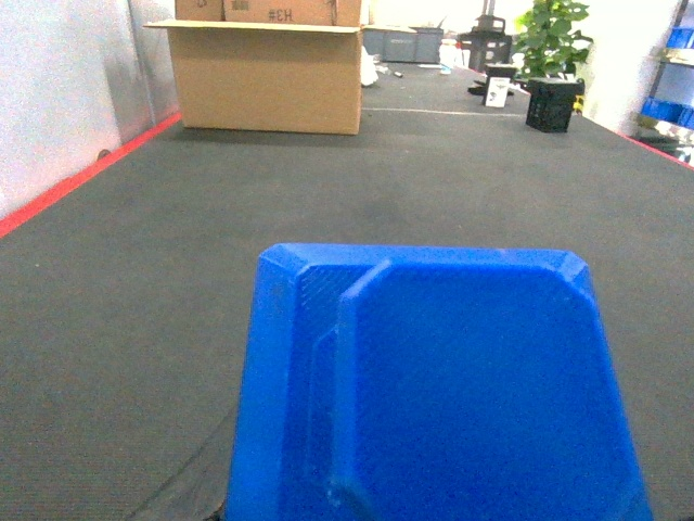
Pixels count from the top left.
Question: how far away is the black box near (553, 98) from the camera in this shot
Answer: Approximately 48.1 in.

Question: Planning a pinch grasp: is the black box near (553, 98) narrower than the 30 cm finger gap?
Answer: Yes

